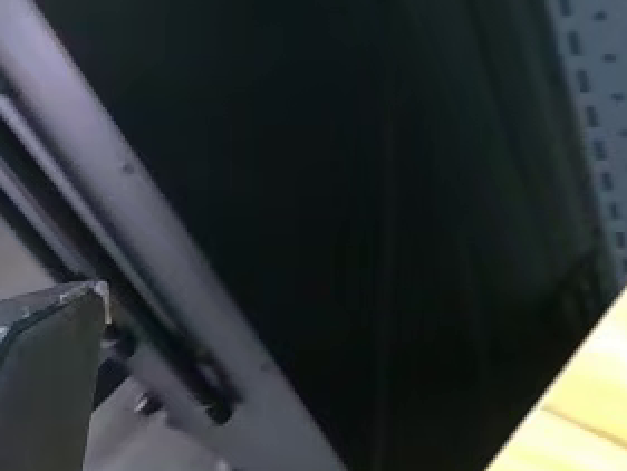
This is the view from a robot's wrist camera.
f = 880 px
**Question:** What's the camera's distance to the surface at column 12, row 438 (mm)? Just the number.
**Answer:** 77

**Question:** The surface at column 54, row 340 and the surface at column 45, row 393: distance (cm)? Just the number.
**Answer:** 0.6

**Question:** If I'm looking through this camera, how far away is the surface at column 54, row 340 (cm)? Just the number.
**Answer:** 8.9

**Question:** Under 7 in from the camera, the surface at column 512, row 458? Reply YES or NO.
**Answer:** NO

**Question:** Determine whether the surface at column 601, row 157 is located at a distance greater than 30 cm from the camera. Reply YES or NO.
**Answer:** YES

